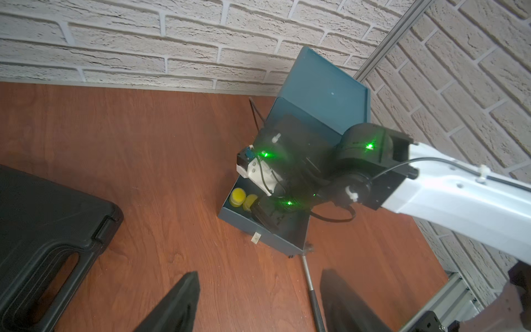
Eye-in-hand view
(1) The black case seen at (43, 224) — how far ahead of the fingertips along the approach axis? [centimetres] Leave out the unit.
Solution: 13.4
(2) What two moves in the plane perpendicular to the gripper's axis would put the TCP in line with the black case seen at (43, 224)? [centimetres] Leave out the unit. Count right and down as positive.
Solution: (-30.1, 8.8)
